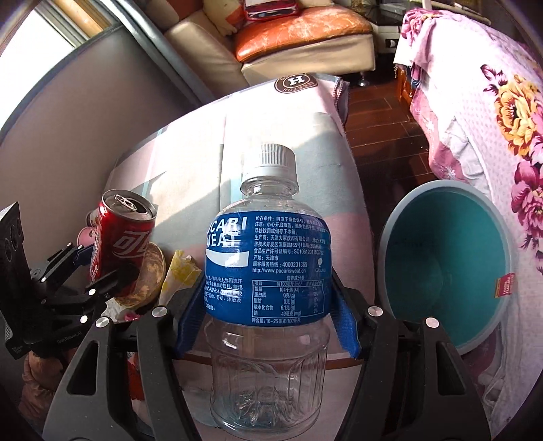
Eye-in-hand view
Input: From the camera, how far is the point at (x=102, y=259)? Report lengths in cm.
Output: 13.3 centimetres
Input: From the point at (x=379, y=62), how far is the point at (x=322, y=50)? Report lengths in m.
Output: 0.505 metres
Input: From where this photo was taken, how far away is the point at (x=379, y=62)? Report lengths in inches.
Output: 33.4 inches
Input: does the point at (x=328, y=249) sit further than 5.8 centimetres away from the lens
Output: yes
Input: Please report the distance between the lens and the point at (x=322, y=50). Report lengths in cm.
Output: 66.6 centimetres
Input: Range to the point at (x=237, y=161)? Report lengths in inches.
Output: 11.0 inches
